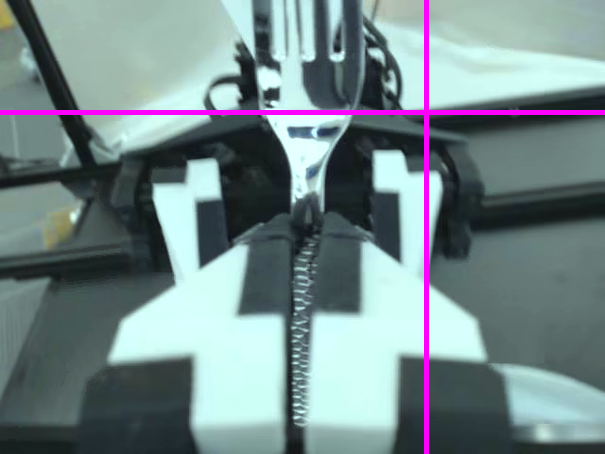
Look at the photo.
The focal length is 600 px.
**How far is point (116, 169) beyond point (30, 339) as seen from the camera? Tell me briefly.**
0.187 m, approximately.

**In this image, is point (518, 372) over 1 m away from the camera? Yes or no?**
no

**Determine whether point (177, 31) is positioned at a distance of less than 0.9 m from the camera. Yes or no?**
yes

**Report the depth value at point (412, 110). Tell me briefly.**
Looks like 0.750 m.

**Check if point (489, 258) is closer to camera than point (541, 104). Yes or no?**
yes

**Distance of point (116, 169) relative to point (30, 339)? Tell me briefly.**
Approximately 0.262 m.

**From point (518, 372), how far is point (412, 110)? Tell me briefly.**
Looks like 0.398 m.

